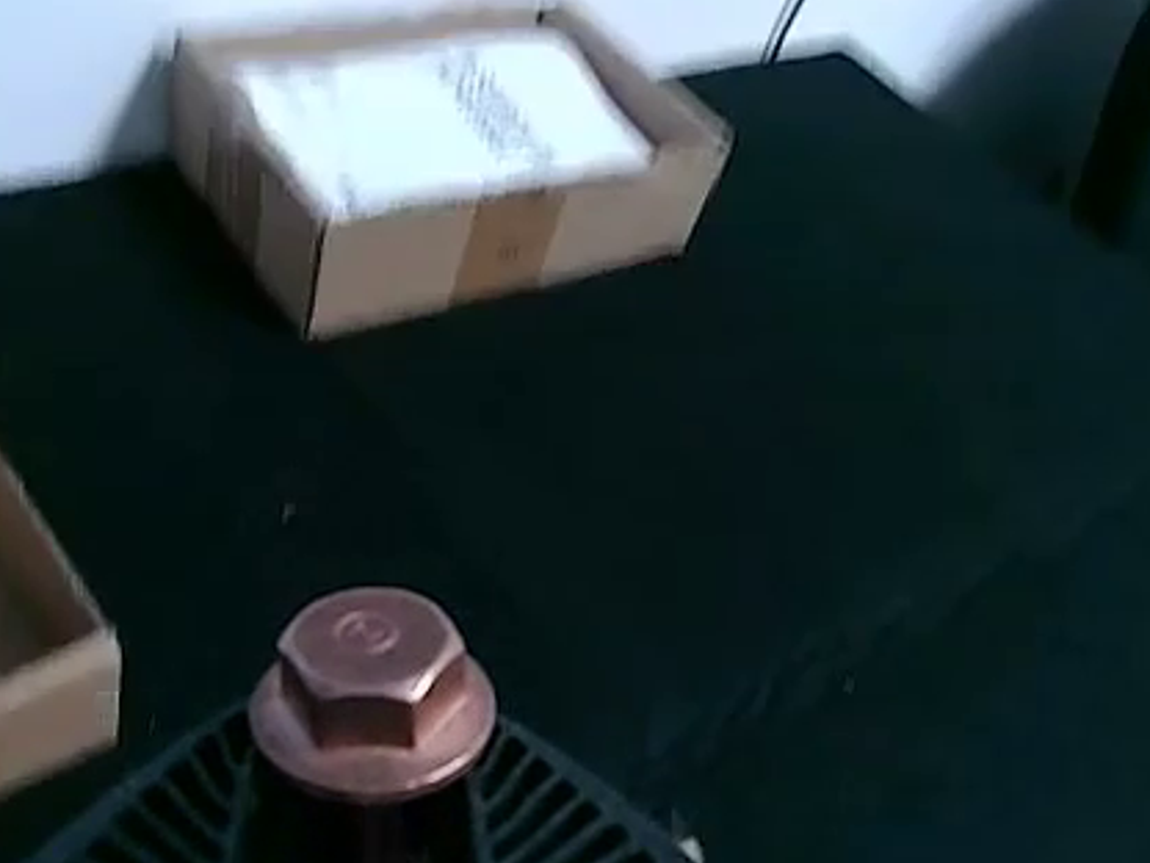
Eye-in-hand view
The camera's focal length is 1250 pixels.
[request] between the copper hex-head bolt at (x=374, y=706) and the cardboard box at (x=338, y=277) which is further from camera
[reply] The cardboard box
